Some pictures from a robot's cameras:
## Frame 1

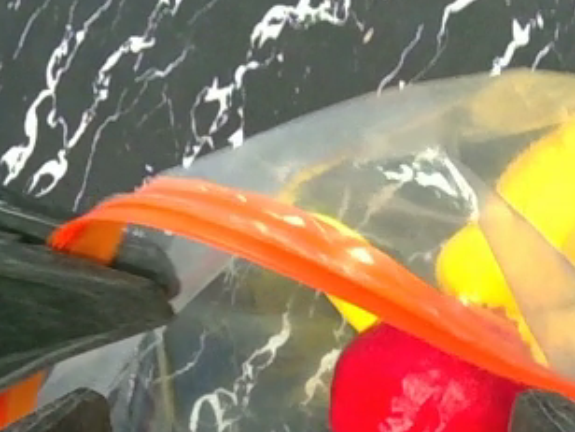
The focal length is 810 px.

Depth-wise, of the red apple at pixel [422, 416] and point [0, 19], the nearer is the red apple at pixel [422, 416].
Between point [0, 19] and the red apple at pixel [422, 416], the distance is 52 centimeters.
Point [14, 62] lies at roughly 62 centimeters from the camera.
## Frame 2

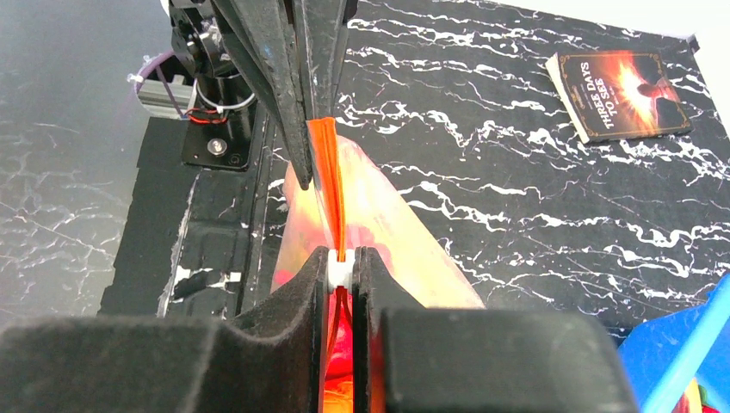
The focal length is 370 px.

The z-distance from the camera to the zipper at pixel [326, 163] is 13 centimeters.
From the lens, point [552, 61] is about 55 centimeters away.
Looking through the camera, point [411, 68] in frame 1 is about 42 centimeters away.
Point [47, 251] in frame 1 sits 17 centimeters from the camera.
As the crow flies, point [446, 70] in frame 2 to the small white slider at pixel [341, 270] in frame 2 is 47 centimeters.
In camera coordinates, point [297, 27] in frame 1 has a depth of 47 centimeters.
